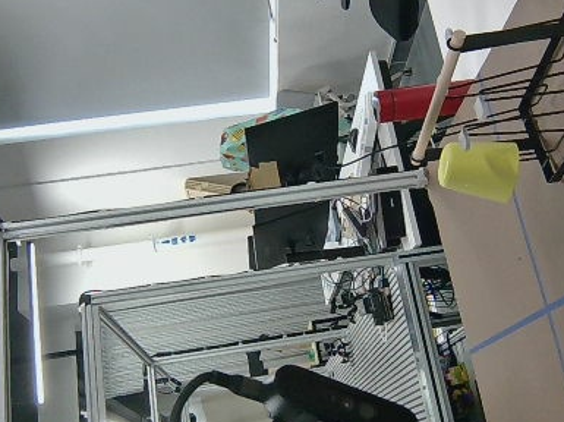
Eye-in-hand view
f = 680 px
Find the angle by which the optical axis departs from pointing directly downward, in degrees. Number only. 86
